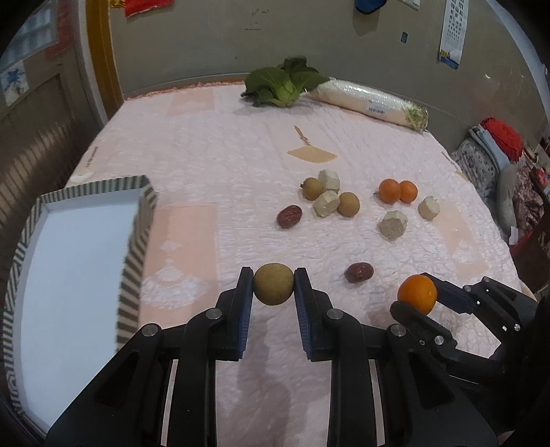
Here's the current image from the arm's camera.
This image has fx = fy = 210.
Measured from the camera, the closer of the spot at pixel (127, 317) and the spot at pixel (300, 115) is the spot at pixel (127, 317).
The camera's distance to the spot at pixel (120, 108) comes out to 15.3 inches.
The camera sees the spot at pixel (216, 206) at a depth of 9.0 inches.
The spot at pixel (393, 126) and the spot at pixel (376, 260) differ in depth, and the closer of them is the spot at pixel (376, 260).
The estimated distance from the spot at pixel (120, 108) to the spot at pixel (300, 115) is 18.3 inches.
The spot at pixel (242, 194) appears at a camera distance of 9.5 inches.
